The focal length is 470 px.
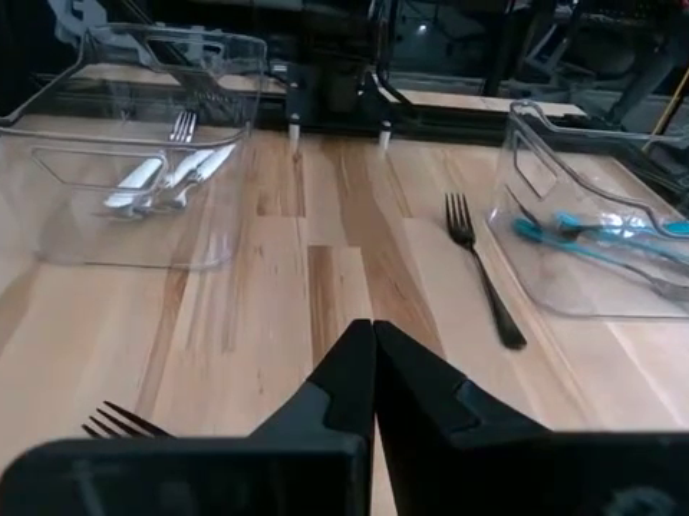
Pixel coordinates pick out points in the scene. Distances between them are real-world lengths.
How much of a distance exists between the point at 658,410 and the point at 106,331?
1.145 ft

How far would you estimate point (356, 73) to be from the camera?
0.528m

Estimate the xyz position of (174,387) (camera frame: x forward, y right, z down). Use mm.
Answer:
(263, -97, 74)

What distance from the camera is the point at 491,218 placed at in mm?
450

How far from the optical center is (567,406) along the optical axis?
11.33 inches

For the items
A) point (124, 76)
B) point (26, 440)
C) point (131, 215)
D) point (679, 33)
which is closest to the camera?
point (26, 440)

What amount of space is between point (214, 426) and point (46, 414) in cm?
8.8

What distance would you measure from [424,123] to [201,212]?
1.183 ft

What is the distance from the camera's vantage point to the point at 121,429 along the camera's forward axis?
0.239 meters

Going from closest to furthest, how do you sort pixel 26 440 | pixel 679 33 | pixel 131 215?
1. pixel 26 440
2. pixel 131 215
3. pixel 679 33

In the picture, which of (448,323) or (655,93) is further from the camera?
(655,93)

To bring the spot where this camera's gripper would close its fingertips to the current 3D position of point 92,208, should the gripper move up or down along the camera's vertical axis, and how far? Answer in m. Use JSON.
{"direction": "up", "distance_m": 0.052}

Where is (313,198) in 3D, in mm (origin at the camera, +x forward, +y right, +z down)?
(441, -29, -56)

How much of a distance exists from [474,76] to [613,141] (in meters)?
3.160

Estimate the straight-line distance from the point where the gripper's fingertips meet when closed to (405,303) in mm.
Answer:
237

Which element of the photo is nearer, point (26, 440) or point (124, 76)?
point (26, 440)

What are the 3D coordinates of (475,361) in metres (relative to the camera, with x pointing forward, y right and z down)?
(0.308, 0.086, 0.068)

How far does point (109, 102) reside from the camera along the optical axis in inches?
19.68

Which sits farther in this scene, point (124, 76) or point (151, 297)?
point (124, 76)

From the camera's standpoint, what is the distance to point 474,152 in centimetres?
56.7

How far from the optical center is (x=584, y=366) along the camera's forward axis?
0.316m

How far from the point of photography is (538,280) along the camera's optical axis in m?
0.382

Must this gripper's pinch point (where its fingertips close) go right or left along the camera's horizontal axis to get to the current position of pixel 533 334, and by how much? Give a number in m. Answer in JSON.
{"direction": "right", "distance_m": 0.126}

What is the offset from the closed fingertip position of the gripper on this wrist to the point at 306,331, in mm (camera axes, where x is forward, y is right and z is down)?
(200, -33, 31)

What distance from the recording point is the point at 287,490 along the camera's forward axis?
0.117 ft

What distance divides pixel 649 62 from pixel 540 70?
2.160ft

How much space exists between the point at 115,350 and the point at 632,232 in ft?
1.502
